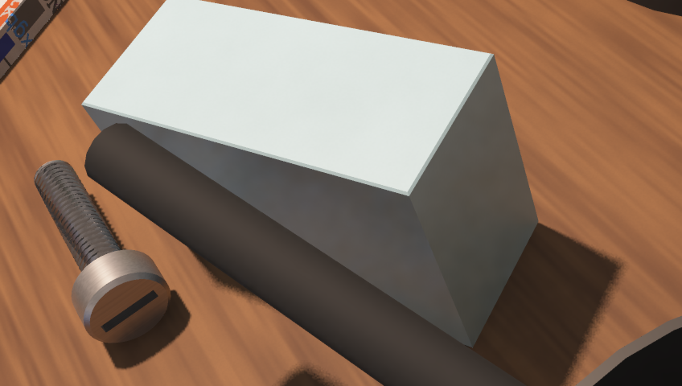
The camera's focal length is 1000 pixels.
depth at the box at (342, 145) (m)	0.326
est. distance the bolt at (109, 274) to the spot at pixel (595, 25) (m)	0.243
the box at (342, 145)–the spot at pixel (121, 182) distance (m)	0.072
